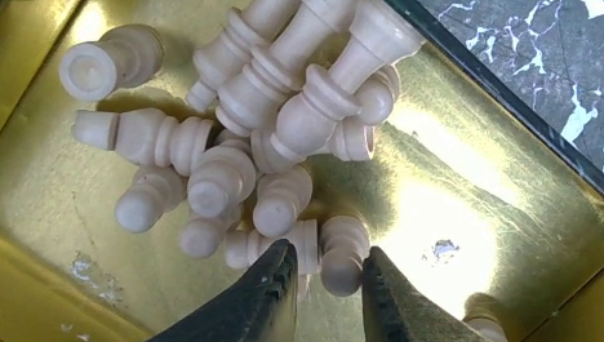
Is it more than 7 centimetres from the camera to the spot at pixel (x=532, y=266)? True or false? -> true
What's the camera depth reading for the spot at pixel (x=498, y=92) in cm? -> approx. 10.5 centimetres
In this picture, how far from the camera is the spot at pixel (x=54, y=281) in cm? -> approx. 18.5 centimetres
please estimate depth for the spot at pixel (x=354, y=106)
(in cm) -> approx. 12.0 centimetres
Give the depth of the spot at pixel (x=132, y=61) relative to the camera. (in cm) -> approx. 14.4 centimetres
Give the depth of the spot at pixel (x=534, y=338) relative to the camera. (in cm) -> approx. 17.4 centimetres
